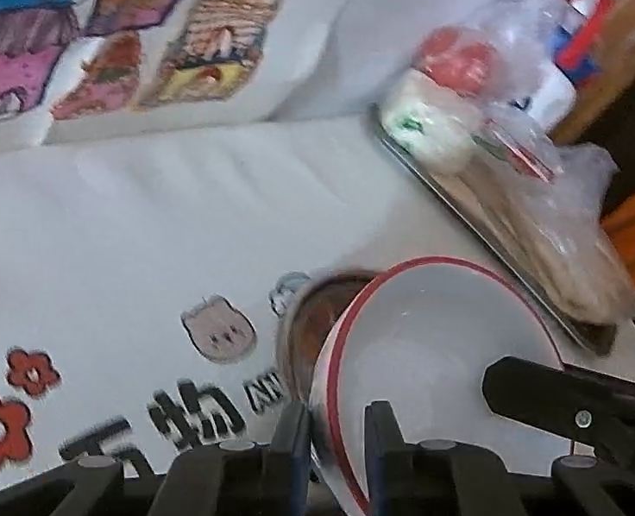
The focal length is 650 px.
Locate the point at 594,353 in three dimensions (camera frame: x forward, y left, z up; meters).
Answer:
(0.533, -0.246, -0.085)

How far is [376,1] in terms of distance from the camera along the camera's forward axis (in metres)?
0.46

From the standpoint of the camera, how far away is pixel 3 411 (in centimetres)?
21.9

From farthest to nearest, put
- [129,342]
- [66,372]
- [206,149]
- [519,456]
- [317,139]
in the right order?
[317,139] > [206,149] > [129,342] > [66,372] > [519,456]

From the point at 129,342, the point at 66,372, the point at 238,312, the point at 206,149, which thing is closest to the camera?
the point at 66,372

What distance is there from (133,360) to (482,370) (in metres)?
0.15

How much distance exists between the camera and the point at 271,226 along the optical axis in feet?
1.31

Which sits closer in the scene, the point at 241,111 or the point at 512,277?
the point at 241,111

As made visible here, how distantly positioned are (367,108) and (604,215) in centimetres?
58.2

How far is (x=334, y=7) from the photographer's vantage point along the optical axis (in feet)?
1.40

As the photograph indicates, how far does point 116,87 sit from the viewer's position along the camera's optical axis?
1.087 ft

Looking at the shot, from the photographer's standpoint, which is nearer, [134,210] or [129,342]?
[129,342]

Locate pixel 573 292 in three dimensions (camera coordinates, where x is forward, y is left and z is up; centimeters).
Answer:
(53.0, -22.2, -3.0)

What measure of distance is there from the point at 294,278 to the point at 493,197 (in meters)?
0.25

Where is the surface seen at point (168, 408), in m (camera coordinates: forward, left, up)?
(0.268, 0.064, -0.065)

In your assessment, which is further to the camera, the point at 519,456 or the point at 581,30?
the point at 581,30

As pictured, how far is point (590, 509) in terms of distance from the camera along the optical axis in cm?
7.6

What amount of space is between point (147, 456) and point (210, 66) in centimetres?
23.5

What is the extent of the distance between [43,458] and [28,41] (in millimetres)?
181

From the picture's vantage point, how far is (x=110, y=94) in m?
0.33

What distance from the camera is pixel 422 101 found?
21.34 inches

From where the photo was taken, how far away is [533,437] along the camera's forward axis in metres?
0.19

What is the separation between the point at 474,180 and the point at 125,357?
0.38 meters
